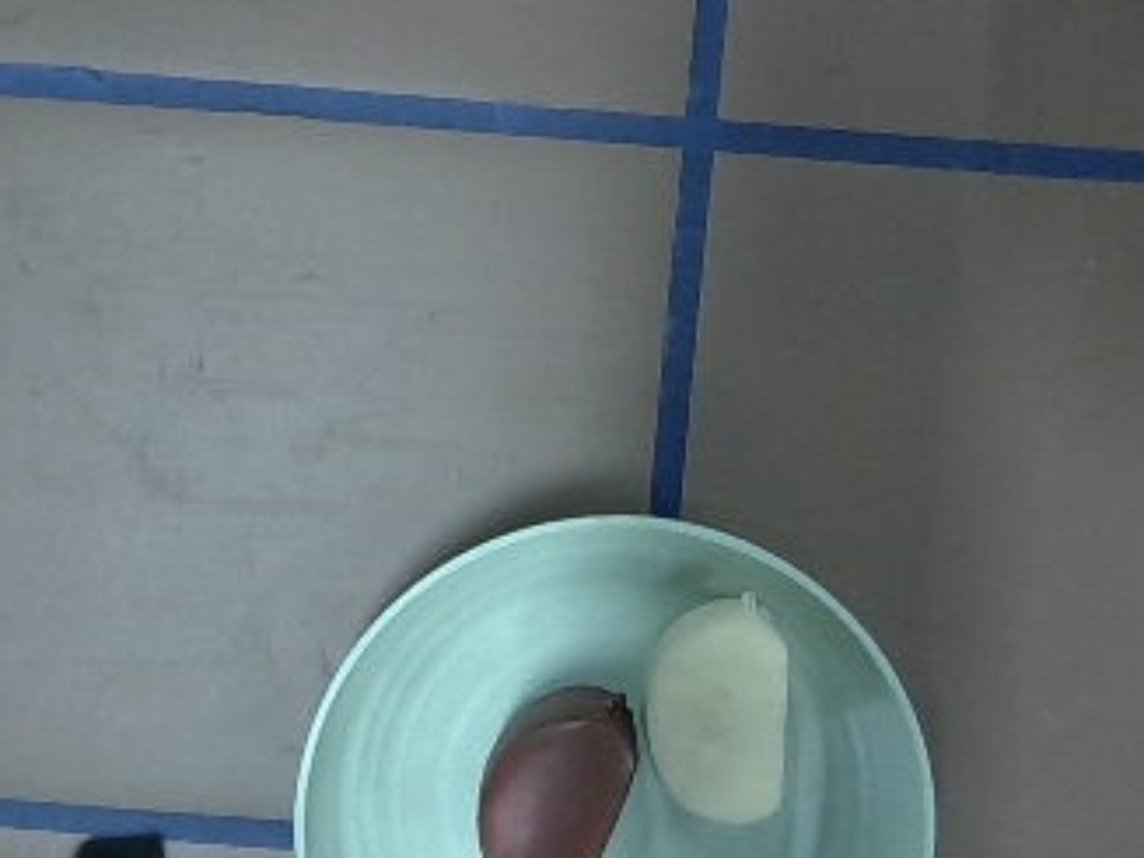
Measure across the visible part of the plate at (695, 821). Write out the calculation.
True size ≈ 20.0 cm
Edge pixels: (295, 821), (932, 821)
Apparent size = 932 - 295 = 637 px
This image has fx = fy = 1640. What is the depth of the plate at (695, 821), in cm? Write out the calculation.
Depth = focal length · true size / apparent size = 1640 · 20.0 / 637 = 51.5 cm
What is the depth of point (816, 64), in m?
0.506
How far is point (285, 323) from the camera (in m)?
0.522
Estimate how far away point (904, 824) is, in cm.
51.9
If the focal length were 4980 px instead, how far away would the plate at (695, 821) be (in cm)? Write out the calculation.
Depth = focal length · true size / apparent size = 4980 · 20.0 / 637 = 156.4 cm
